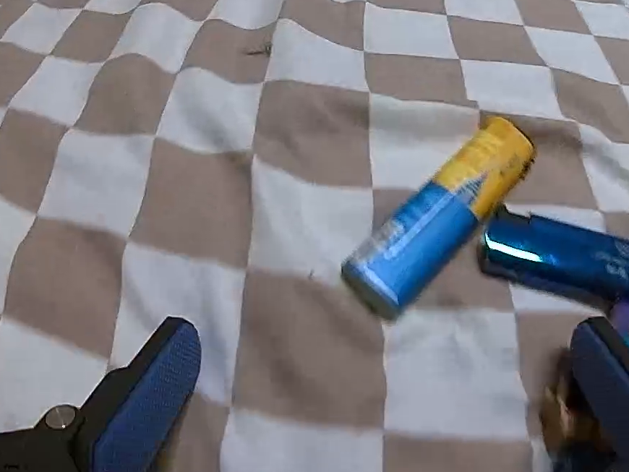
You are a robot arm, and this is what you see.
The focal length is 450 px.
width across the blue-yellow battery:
2 centimeters.
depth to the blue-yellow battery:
12 centimeters.
